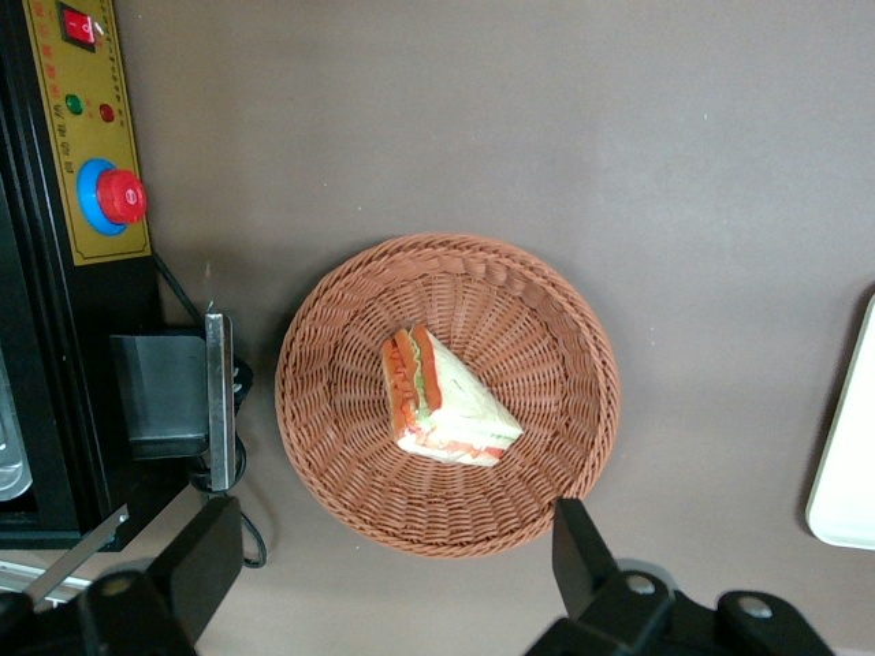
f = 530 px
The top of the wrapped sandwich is 5 inches above the work surface.
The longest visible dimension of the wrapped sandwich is 5 inches.
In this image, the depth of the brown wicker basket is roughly 19 inches.
